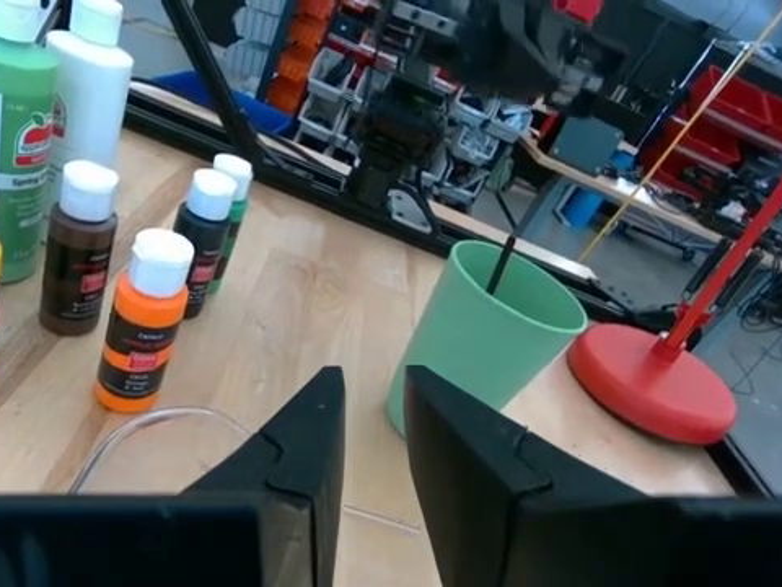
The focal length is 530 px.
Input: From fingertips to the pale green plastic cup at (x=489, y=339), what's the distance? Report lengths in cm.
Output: Around 19.2 cm.
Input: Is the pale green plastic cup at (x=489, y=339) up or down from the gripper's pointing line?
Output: Down.
